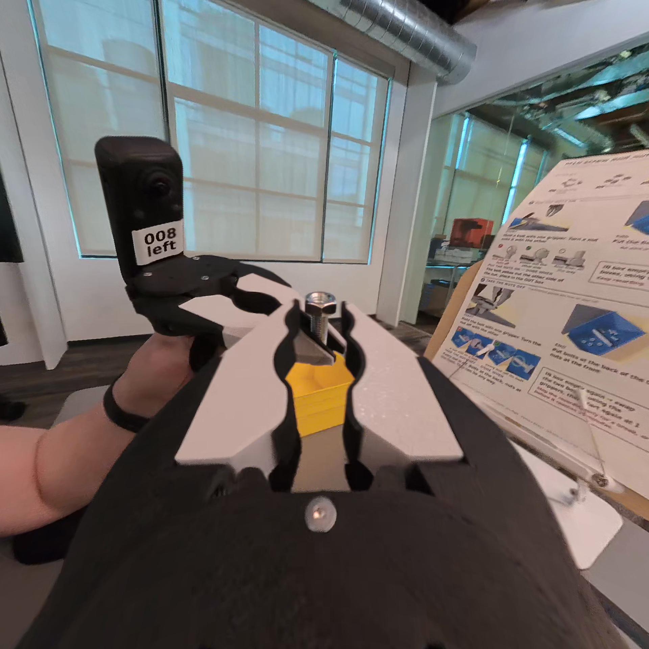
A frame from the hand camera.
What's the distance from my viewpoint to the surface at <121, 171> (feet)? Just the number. 0.5
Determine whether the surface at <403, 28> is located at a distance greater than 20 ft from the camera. No.
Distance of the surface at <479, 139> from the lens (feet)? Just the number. 13.1
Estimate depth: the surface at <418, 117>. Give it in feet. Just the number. 9.9
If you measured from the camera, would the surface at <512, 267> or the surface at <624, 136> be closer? surface at <512, 267>
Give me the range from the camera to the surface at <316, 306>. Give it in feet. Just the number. 0.5
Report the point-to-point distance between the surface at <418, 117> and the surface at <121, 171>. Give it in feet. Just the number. 12.4
